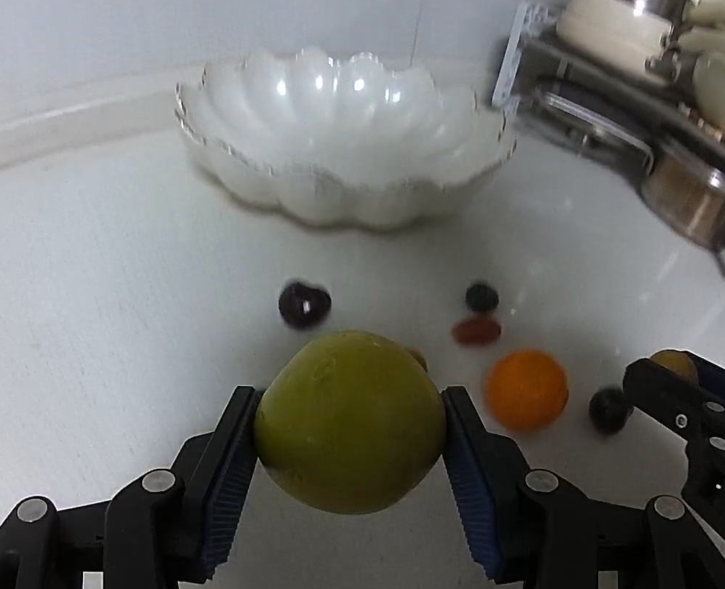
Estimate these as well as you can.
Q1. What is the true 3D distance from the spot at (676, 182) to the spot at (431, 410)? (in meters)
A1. 0.486 m

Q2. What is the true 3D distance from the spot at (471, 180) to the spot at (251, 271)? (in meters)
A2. 0.157 m

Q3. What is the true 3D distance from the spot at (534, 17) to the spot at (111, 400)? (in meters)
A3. 0.606 m

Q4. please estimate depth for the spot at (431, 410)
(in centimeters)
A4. 9.9 cm

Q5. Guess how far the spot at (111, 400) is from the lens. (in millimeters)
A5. 202 mm

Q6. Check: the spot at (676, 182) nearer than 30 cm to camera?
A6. no

